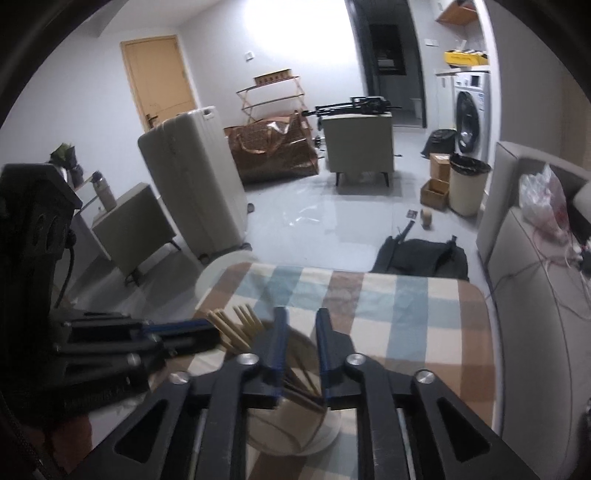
Give the depth of the suitcase at (192, 177) relative to the camera.
=> 82.1 cm.
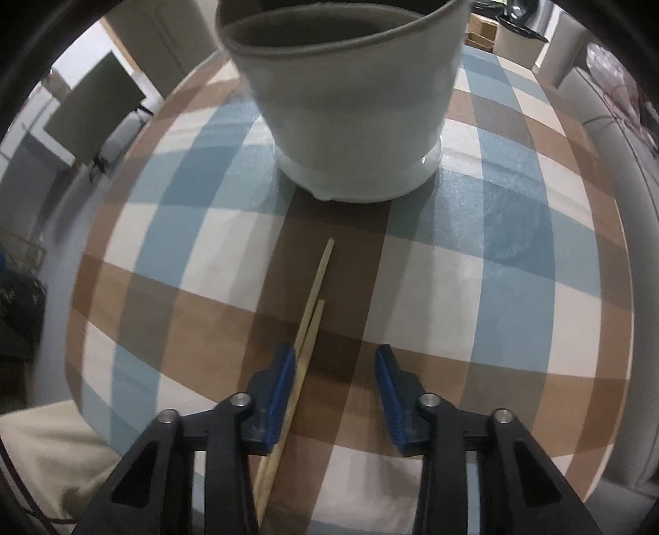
Give the depth of pixel (361, 378) relative to the camera.
=> 13.0 cm.
